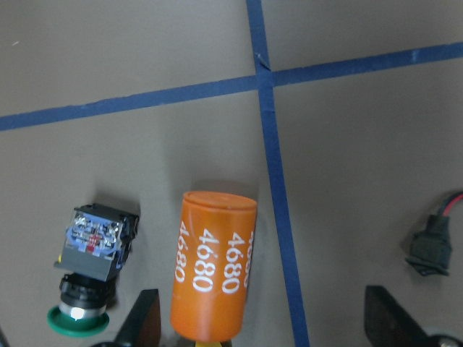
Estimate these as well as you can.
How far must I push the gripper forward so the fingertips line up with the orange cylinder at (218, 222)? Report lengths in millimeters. Looks like 27 mm.
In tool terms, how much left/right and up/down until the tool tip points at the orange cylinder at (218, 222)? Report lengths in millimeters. Move 21 mm left and 29 mm up to align with the orange cylinder at (218, 222).
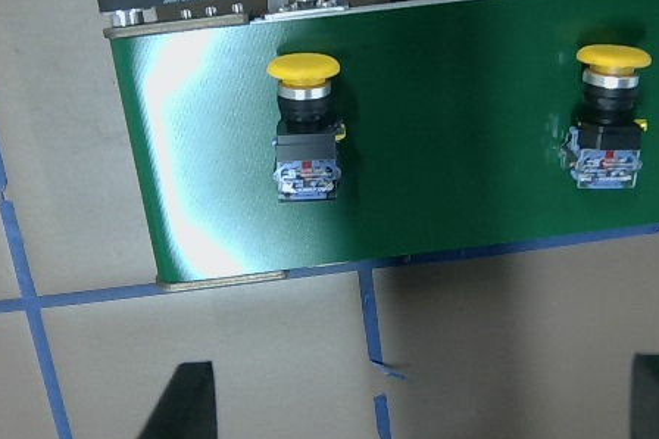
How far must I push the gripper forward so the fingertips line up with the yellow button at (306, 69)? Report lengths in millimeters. Looks like 210 mm.
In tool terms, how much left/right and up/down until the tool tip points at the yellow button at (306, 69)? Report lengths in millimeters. Move 45 mm left and 65 mm up to align with the yellow button at (306, 69).
